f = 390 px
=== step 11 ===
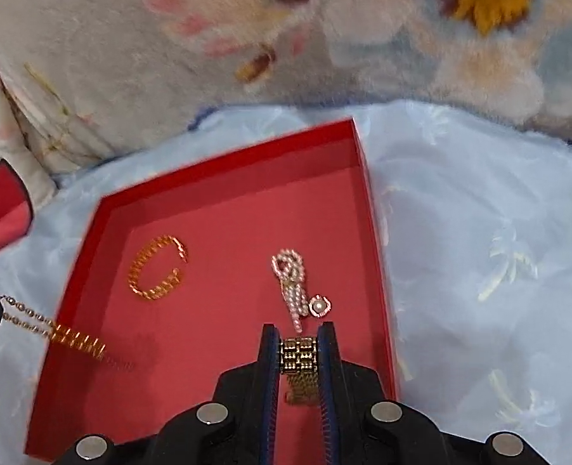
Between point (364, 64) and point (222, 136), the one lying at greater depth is point (222, 136).
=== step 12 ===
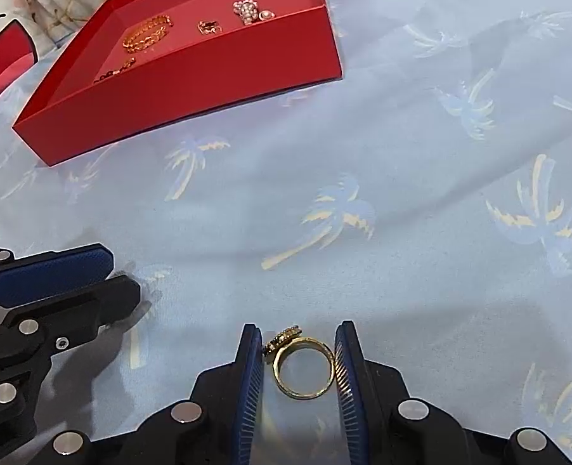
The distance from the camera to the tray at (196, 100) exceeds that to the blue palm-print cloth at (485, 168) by 7.9cm.
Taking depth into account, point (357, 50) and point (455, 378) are 21.9cm apart.
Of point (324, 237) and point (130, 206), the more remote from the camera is point (130, 206).
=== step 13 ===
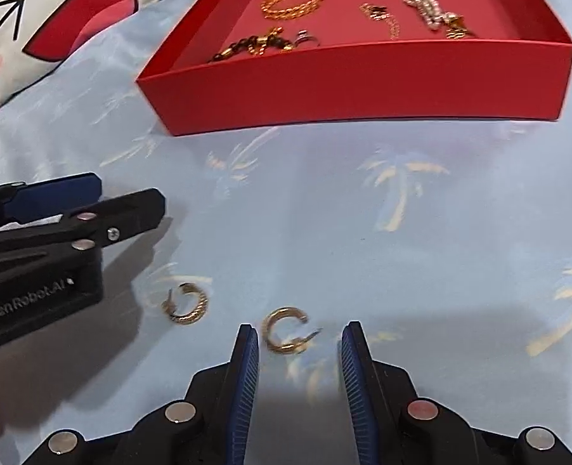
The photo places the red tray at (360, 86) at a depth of 19.0cm.
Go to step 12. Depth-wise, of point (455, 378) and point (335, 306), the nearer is point (455, 378).
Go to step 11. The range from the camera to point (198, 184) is 33.2cm.
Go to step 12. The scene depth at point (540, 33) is 19.9cm.
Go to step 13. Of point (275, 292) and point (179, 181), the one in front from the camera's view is point (275, 292).
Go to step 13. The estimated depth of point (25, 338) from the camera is 16.6cm.
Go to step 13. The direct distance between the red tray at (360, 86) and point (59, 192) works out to 16.6cm.
